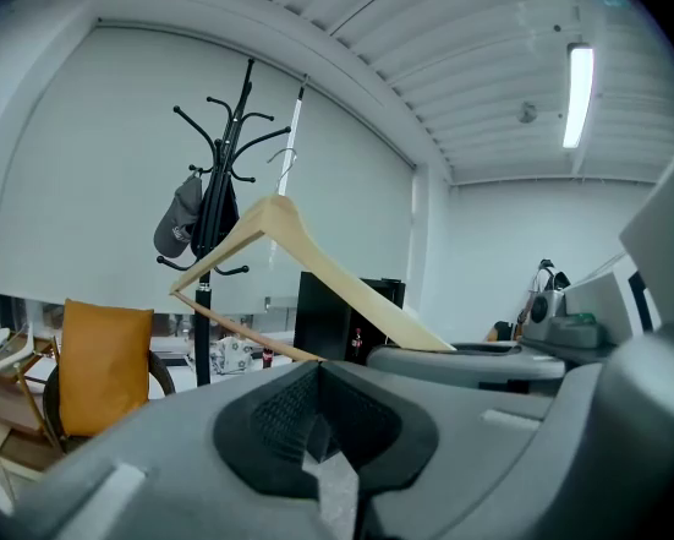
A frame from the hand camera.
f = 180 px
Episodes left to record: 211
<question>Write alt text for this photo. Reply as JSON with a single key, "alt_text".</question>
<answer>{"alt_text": "A wooden clothes hanger in front of a robot gripper, with a black coat stand and an orange cushion on a chair behind it"}</answer>
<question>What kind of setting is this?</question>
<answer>An indoor room, like an office or workspace</answer>
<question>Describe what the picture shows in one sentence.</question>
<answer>A wide-angle view from a grey gripper shows a wooden hanger up close, with a black coat stand holding a cap, a chair with an orange cushion and pale blinds in the background.</answer>
<question>Find the depth of the coat stand near <226, 158>. [cm] Roughly is fine. Just the number.</question>
<answer>47</answer>
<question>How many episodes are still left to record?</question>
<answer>211 episodes</answer>
